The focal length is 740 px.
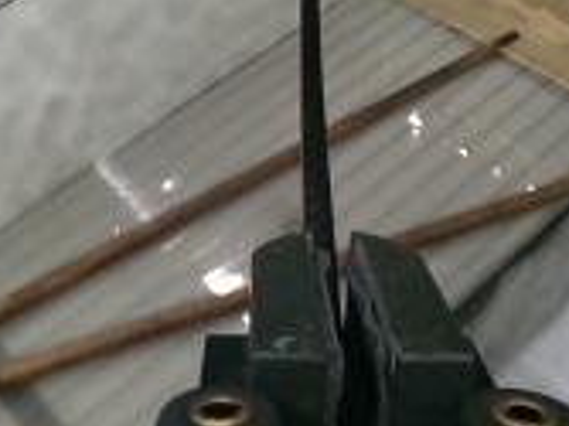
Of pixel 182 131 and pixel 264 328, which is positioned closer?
pixel 264 328

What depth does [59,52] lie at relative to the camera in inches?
9.14

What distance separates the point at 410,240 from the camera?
23.7 centimetres

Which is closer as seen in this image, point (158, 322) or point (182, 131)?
point (158, 322)

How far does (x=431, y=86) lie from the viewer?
0.279 m

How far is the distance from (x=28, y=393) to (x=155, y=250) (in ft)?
0.196

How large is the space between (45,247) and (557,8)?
20.0 cm

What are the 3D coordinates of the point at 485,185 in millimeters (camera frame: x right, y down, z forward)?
(67, -9, 250)

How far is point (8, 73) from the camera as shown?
0.732 feet

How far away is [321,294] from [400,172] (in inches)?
6.83

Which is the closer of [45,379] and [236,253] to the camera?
[45,379]

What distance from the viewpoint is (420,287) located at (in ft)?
0.286

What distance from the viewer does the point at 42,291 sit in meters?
0.231

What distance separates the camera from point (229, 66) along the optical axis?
290mm

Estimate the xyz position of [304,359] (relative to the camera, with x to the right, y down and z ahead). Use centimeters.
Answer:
(0.2, 1.5, 7.4)

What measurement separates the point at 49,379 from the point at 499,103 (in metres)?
0.181

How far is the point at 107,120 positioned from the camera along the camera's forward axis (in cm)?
26.1
